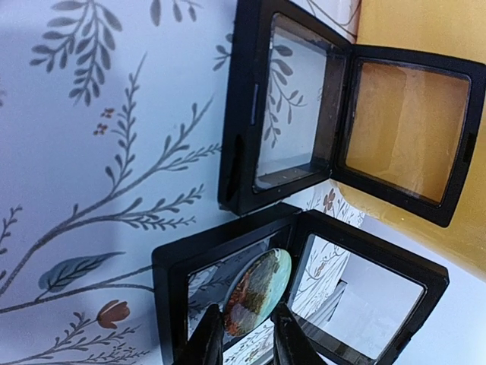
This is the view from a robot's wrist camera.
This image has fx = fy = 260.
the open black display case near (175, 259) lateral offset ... left 2.1 centimeters
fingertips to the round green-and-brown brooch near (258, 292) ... 1.0 centimeters
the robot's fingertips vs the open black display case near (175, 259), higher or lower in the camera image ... lower
